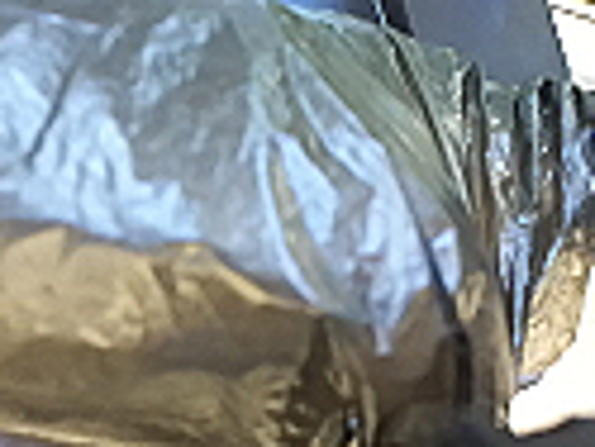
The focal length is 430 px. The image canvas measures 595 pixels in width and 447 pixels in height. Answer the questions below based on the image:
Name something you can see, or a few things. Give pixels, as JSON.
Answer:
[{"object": "trash bag", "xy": [154, 154]}]

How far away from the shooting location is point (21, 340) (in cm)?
10.3

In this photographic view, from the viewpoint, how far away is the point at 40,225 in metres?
0.10

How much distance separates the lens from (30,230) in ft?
0.34

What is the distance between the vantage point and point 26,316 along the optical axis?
103 mm

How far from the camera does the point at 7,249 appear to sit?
103mm

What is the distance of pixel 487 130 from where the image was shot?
0.452 ft

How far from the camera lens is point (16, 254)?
103 mm

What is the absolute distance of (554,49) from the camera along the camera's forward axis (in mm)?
555
